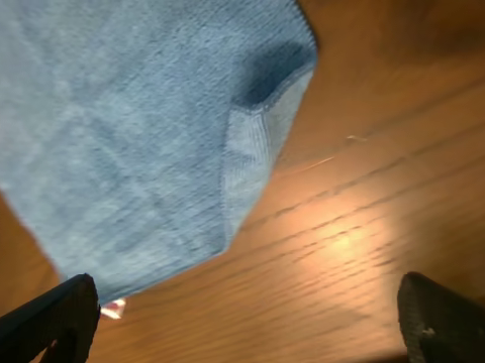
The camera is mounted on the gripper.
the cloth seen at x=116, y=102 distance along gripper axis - 14.9 cm
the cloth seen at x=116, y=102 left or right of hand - left
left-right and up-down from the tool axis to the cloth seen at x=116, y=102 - left by 8.6 cm and up by 2.8 cm
